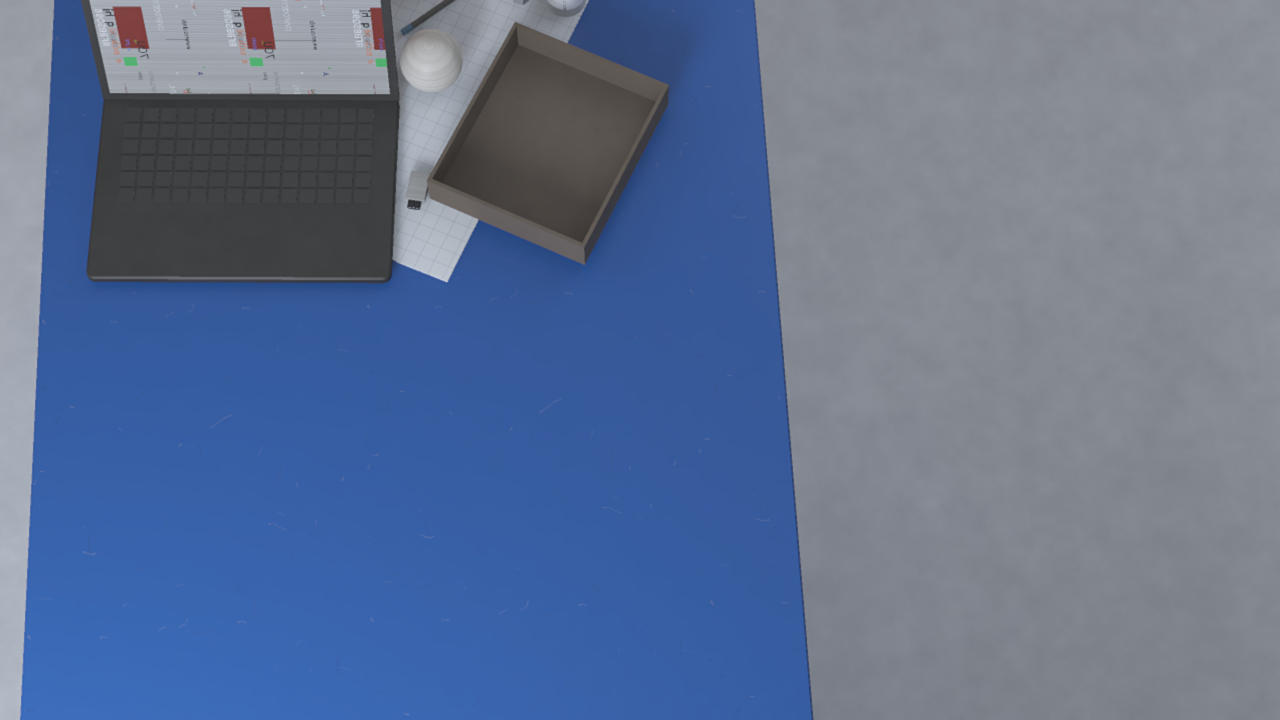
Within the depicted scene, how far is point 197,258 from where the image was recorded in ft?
7.858

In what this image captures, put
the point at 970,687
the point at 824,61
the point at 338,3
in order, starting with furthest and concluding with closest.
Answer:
the point at 824,61 → the point at 970,687 → the point at 338,3

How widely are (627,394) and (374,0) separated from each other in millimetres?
478

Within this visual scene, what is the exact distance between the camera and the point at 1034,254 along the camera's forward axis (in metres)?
3.385

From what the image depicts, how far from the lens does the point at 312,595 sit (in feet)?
7.468

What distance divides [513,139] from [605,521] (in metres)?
0.435

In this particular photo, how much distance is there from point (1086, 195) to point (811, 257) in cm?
42.2

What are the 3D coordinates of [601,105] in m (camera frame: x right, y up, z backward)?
(-0.041, 0.272, -2.473)

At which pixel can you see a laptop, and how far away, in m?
[244,141], 2.444 m

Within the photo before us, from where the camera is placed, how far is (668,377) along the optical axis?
236.3 centimetres

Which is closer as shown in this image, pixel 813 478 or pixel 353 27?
pixel 353 27

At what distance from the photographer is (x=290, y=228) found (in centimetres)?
240.8

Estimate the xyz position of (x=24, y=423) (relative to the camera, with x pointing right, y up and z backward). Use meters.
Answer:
(-0.873, -0.090, -3.282)

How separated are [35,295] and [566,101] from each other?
1.203 m

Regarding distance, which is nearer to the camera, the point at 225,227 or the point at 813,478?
the point at 225,227

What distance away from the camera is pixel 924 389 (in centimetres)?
330.6

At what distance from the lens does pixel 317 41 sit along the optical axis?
2.403 meters

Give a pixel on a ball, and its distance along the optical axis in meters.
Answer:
[431,60], 2.425 meters

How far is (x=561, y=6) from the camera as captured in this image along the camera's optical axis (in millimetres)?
2496
